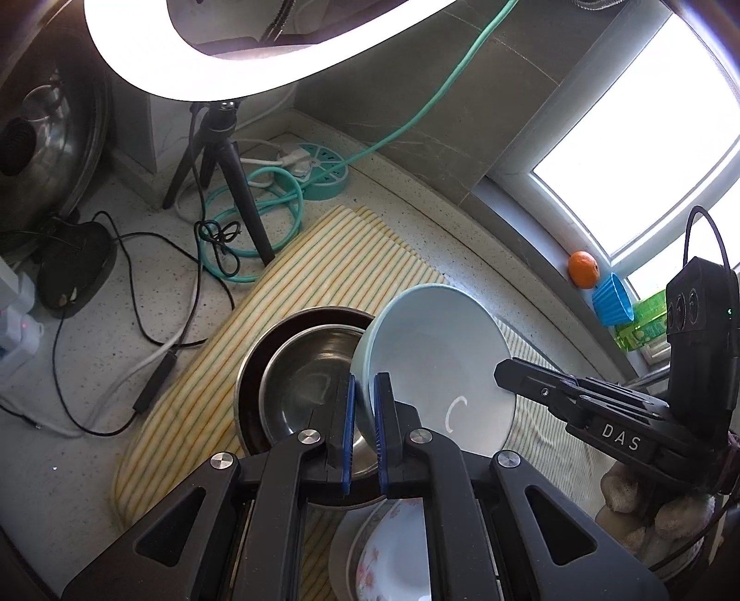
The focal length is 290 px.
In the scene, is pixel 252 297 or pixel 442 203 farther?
pixel 442 203

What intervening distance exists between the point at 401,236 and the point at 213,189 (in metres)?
0.292

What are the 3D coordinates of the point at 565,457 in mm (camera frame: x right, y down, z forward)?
(318, 237, 319)

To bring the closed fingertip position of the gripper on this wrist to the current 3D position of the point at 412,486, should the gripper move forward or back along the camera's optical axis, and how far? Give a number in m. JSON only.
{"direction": "back", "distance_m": 0.066}

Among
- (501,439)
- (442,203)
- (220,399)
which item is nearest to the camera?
(501,439)

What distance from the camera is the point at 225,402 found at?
21.3 cm

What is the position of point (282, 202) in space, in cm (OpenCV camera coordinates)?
(-10.8, -13.9, 34.9)

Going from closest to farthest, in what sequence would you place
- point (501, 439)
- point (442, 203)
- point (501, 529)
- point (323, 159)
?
point (501, 529) → point (501, 439) → point (323, 159) → point (442, 203)

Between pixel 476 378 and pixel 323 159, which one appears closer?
pixel 476 378

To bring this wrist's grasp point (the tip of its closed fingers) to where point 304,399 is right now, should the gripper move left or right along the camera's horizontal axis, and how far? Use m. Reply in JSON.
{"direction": "left", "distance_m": 0.042}

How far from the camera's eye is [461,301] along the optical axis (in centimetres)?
16.4

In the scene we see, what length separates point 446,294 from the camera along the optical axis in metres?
0.158

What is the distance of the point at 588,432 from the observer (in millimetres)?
85

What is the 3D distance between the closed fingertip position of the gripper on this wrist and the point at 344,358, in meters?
0.084

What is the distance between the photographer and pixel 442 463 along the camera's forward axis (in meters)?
0.065

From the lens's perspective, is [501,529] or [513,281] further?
[513,281]

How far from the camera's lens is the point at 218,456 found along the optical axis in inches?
2.58

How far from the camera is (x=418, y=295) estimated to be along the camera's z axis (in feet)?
0.496

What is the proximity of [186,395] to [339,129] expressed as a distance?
18.33 inches

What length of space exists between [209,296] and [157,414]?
141mm

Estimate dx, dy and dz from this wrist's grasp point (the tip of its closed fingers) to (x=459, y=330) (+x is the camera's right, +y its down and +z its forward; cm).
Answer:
(6.0, -2.0, 4.2)

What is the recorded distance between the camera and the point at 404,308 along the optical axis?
0.501 feet

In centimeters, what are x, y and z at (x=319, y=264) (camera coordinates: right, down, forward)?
(-4.9, -4.6, 30.6)

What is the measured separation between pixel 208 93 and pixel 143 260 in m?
0.234

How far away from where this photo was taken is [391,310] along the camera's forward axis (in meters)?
0.141

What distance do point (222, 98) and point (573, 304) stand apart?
0.617 meters

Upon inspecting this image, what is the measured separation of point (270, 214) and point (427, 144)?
26.4cm
